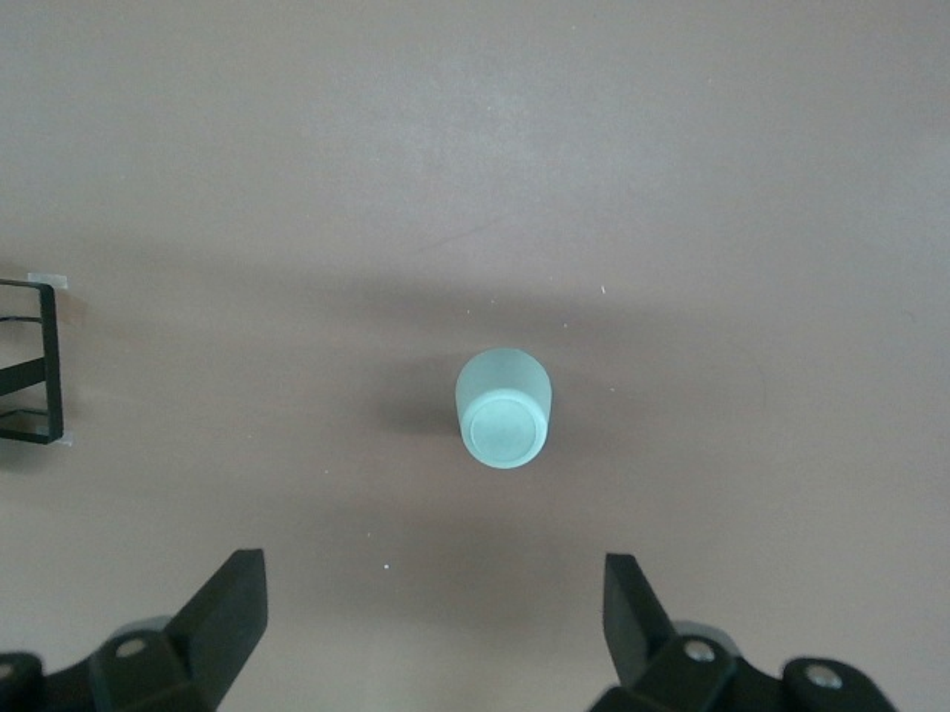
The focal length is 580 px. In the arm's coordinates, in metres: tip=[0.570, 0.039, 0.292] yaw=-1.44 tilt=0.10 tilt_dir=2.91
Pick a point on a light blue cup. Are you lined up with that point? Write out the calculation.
Light blue cup: at (502, 389)
Spot straight below the gripper: (474, 355)
Offset right in the image ≈ 0.020 m
Offset up in the image ≈ -0.008 m
Image right, in the arm's axes = (cos(yaw), sin(yaw)) = (cos(-1.44), sin(-1.44)) = (0.130, -0.991)
Image up, in the arm's axes = (-sin(yaw), cos(yaw)) = (0.991, 0.130)
Move = offset right * image right + offset up * image up = 0.020 * (0.130, -0.991) + (-0.008) * (0.991, 0.130) = (-0.005, -0.021) m
Target = tip + move = (0.570, 0.039) + (-0.005, -0.021) = (0.565, 0.018) m
Length of the move = sqrt((-0.005)^2 + (-0.021)^2) = 0.022 m
Lined up (within 0.02 m)? 0.022 >= 0.02, so no
